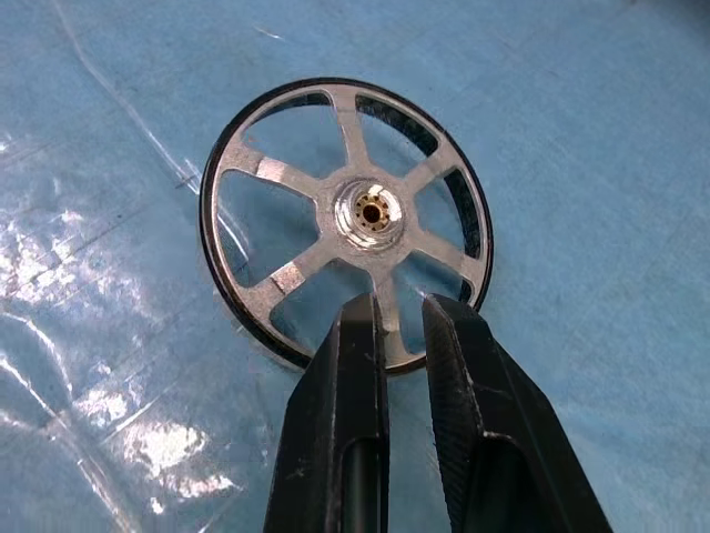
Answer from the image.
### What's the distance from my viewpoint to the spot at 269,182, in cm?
12.1 cm

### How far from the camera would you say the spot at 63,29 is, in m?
0.147 m

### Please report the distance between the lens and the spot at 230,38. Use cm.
16.5 cm

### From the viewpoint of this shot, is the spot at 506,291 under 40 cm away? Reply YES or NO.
YES

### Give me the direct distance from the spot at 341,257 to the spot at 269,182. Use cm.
3.0 cm

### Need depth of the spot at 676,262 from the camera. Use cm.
18.7 cm

